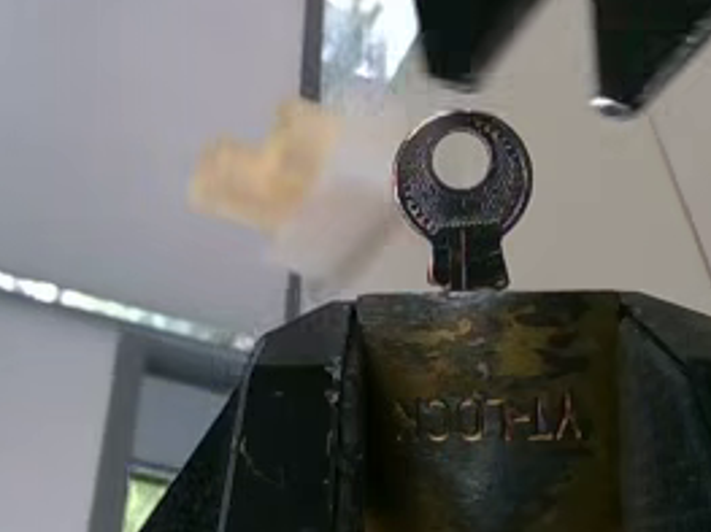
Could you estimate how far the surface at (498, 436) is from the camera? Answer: 0.093 meters
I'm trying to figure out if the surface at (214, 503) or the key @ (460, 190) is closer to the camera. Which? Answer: the surface at (214, 503)
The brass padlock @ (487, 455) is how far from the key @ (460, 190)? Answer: 0.031 meters
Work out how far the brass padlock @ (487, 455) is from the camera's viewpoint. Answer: 0.093 meters
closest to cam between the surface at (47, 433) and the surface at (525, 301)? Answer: the surface at (525, 301)
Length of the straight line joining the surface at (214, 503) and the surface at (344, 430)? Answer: 0.012 meters
